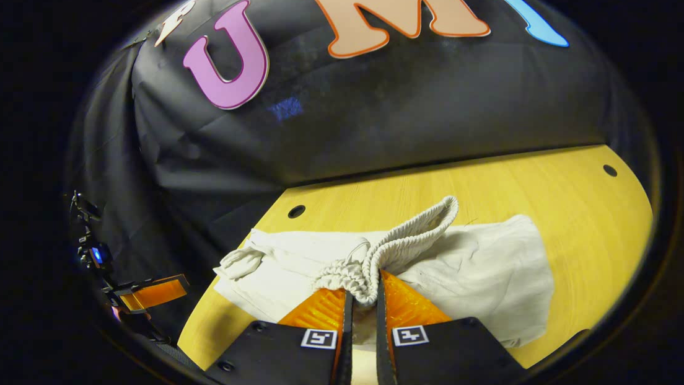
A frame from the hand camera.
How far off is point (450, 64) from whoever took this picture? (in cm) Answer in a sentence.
The distance between the lens and point (450, 64) is 28.0 cm.
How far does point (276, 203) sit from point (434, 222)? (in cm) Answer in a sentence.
Going straight from point (434, 222) to point (276, 203) covers 53.9 cm.
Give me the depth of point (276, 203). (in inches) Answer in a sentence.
The camera sees point (276, 203) at a depth of 24.3 in.
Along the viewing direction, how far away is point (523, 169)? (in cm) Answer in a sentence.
Relative to the camera, point (523, 169) sits at a depth of 31.4 cm.
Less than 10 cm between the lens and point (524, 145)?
No
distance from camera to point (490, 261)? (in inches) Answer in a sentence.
From the lens, point (490, 261) is about 6.5 in away.
